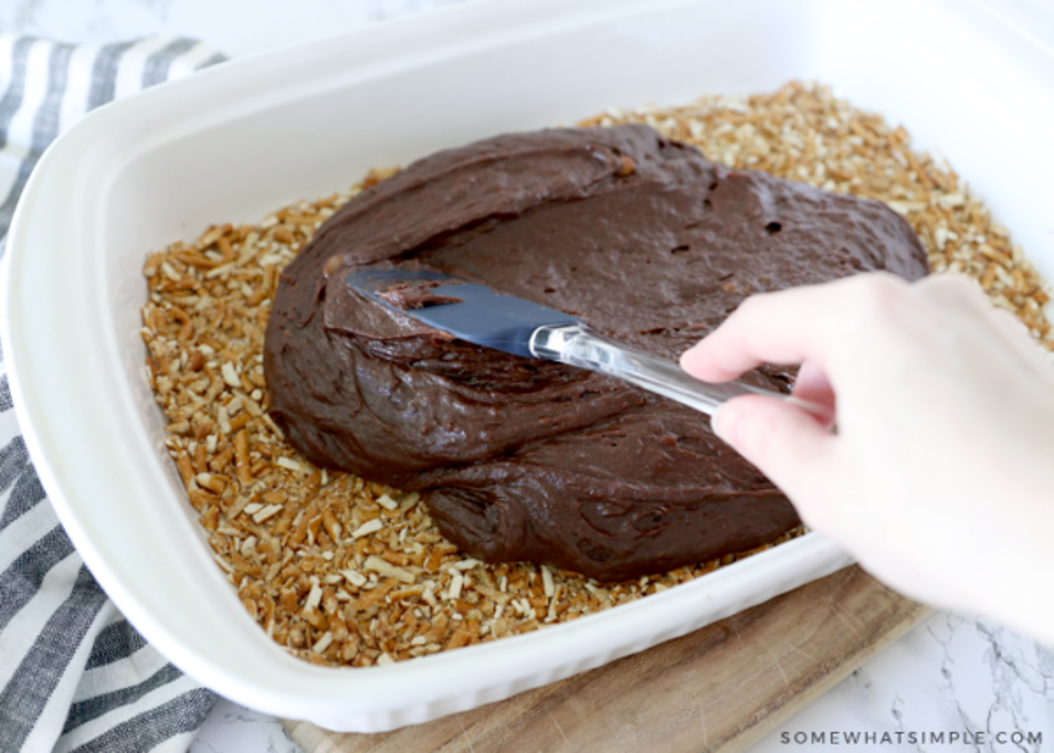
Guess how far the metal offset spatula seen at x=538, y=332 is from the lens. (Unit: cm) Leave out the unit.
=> 42.6
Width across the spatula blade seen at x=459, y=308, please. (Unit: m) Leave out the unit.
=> 0.019
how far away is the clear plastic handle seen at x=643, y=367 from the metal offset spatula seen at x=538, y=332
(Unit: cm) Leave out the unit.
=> 5.0
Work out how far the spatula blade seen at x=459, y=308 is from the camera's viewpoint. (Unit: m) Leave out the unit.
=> 0.438
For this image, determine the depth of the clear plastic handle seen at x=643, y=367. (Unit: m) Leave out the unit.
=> 0.389
